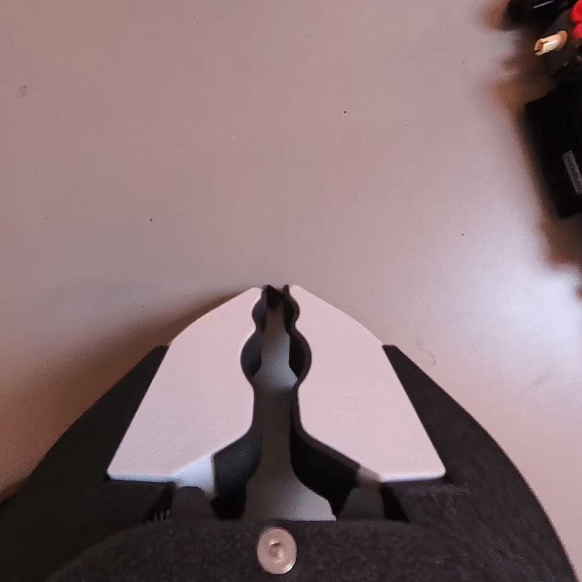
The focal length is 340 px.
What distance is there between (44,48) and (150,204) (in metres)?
0.088

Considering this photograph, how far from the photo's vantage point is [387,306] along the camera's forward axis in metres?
0.145

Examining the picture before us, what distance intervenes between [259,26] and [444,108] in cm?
8.7

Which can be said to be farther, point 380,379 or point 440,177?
point 440,177

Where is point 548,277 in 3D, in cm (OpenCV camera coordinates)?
(10.4, -0.5, 14.3)

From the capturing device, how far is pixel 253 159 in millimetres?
151

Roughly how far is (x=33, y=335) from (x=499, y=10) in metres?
0.244

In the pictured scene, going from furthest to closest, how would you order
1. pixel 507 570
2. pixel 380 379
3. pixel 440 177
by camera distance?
1. pixel 440 177
2. pixel 380 379
3. pixel 507 570

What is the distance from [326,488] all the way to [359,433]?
1.4cm

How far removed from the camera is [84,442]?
0.065m

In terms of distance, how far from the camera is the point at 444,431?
7.1 centimetres

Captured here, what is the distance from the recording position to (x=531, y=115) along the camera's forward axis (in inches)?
5.74

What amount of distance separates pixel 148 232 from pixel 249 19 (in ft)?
0.336

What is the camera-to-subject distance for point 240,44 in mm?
155

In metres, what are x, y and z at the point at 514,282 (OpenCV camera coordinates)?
(0.091, -0.003, 0.144)

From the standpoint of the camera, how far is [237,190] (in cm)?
15.1

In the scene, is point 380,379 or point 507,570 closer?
point 507,570

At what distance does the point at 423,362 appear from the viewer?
143 mm

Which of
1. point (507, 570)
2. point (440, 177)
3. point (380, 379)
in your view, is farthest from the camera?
point (440, 177)

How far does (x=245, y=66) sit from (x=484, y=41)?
0.099 m

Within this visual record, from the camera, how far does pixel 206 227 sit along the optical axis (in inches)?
5.92

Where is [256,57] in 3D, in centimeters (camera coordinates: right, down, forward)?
(-1.5, -10.0, 15.4)
